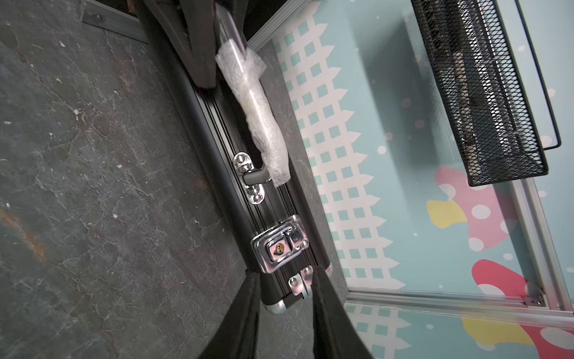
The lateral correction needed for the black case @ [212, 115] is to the left.
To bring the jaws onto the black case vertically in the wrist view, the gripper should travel 5.9 cm up.
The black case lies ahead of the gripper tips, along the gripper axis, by 8.2 cm.
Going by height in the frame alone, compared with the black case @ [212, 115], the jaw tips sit lower.
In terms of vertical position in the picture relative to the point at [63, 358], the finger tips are further up.
